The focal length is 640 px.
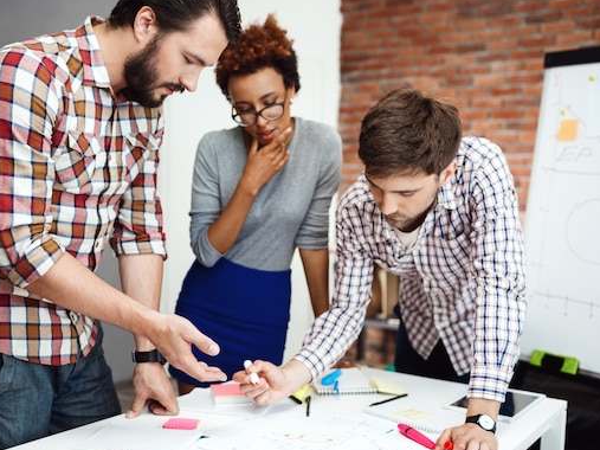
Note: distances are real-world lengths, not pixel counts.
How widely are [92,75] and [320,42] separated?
3.55 metres

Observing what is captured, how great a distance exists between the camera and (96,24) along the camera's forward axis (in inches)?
53.1

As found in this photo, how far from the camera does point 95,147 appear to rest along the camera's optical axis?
50.4 inches

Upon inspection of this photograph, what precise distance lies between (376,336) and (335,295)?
3.07 metres

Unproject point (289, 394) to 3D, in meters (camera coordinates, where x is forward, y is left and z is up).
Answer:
(1.46, 0.02, -0.38)

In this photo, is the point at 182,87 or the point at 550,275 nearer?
the point at 182,87

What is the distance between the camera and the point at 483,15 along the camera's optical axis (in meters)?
4.23

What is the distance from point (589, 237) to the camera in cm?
209

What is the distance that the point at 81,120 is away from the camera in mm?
1249

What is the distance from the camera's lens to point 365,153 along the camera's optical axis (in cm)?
138

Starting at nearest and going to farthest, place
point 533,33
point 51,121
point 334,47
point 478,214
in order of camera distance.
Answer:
point 51,121 → point 478,214 → point 533,33 → point 334,47

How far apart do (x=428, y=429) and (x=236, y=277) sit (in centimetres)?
74

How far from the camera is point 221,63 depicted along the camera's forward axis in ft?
5.89

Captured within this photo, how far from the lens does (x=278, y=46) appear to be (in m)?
1.81

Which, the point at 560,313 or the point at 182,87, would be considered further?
the point at 560,313

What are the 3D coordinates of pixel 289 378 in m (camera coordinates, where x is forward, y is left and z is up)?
(1.44, 0.02, -0.34)

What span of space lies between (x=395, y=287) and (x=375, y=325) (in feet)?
0.92

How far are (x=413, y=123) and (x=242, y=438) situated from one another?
738 mm

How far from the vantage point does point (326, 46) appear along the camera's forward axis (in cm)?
468

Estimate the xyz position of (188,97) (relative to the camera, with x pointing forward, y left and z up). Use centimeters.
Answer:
(361, 62, 71)

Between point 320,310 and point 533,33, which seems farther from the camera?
point 533,33

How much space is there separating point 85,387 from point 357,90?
12.1ft

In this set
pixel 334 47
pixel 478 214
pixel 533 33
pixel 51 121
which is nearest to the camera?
pixel 51 121
